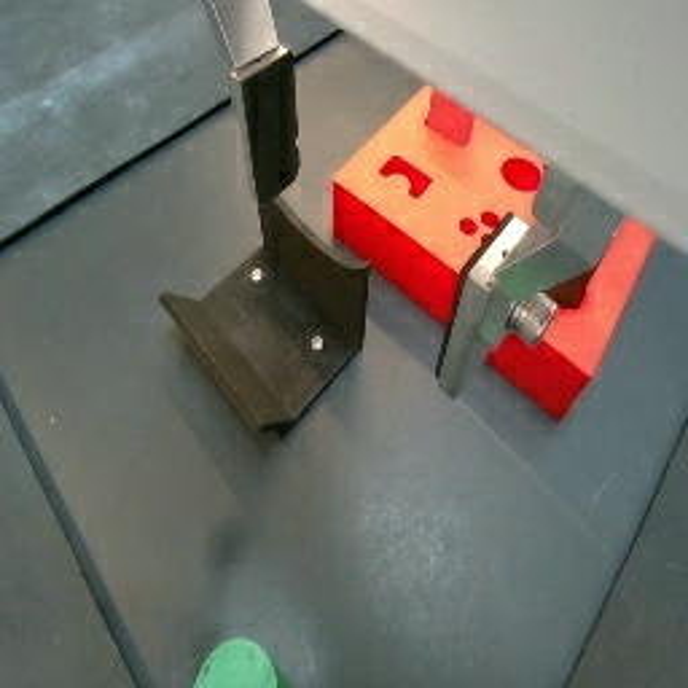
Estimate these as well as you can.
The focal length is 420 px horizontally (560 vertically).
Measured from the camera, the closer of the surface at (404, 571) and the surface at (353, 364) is the surface at (404, 571).
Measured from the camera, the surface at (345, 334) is 34.2 cm away.
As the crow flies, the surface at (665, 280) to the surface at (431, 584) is 30.7 cm.
